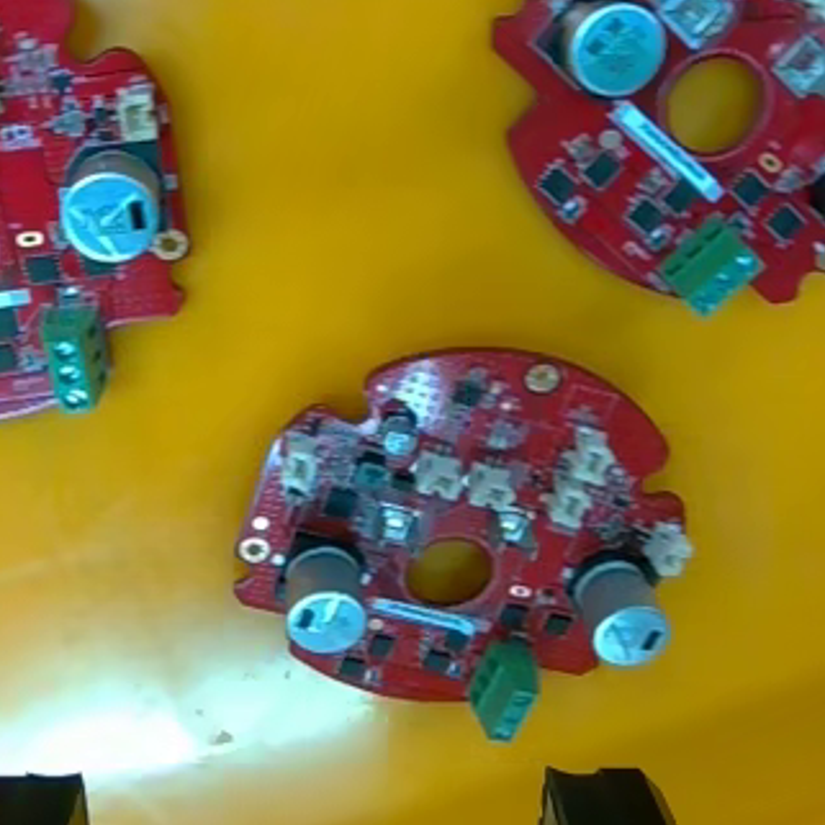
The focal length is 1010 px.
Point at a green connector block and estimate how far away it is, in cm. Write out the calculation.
Position in the image: (507, 679)
Edges: (483, 730), (526, 645)
Span in pixels = √((526 - 483)² + (730 - 645)²) = 95 px
Physical span ≈ 2.1 cm
Distance = focal length · physical span / span in pixels = 1010 · 2.1 / 95 = 22.3 cm
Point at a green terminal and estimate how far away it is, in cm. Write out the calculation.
Position in the image: (75, 343)
Edges: (67, 307), (88, 408)
Span in pixels = √((88 - 67)² + (408 - 307)²) = 103 px
Physical span ≈ 1.9 cm
Distance = focal length · physical span / span in pixels = 1010 · 1.9 / 103 = 18.6 cm
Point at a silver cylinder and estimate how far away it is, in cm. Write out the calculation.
Position in the image: (322, 594)
Edges: (321, 549), (330, 654)
Span in pixels = √((330 - 321)² + (654 - 549)²) = 105 px
Physical span ≈ 2.1 cm
Distance = focal length · physical span / span in pixels = 1010 · 2.1 / 105 = 20.2 cm
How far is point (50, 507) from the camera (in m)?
0.212
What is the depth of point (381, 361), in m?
0.209
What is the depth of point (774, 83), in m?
0.190
